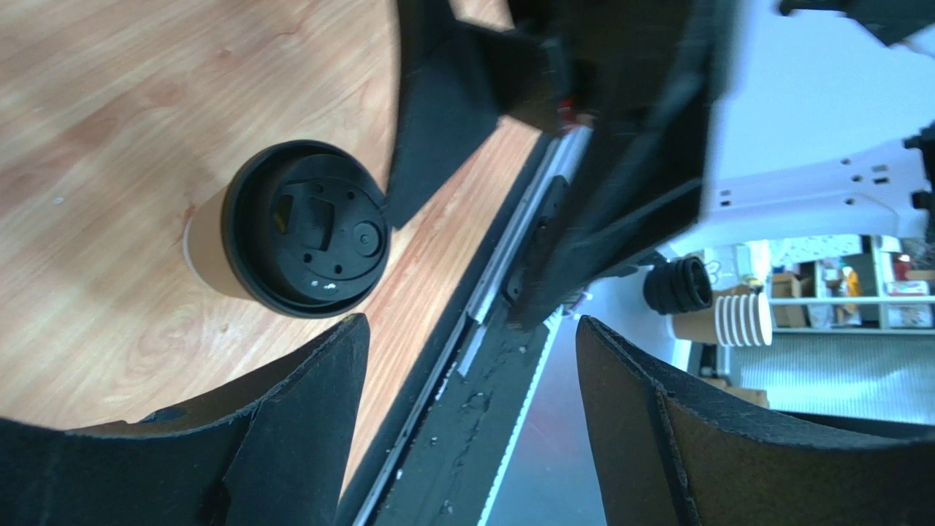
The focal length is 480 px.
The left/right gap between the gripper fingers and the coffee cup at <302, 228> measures 8 centimeters left.
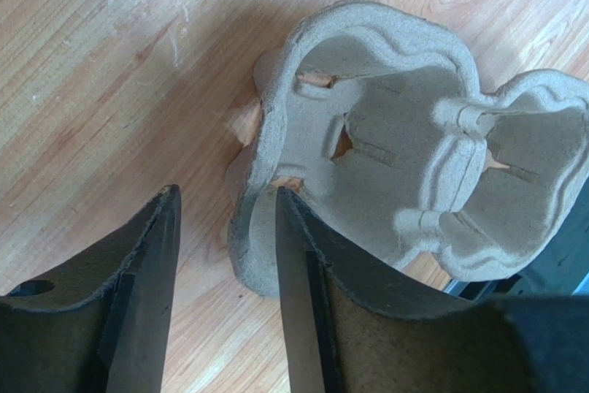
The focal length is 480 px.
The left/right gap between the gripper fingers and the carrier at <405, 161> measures 7 centimeters right.
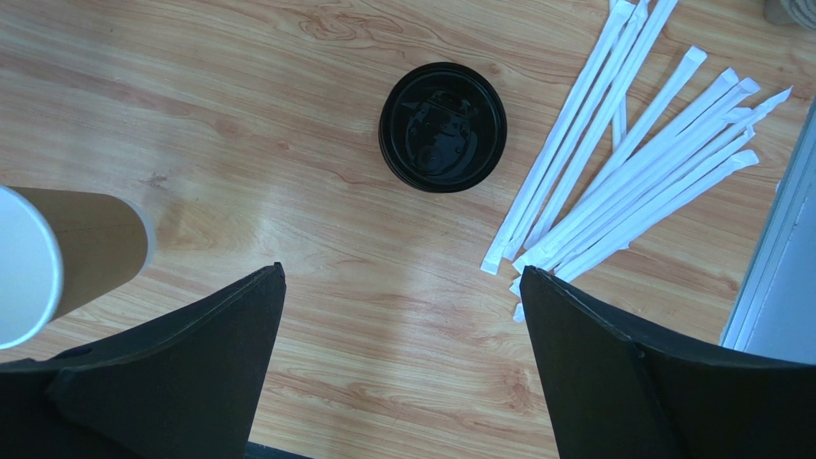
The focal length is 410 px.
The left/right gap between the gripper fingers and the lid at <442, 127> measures 3 centimeters right.
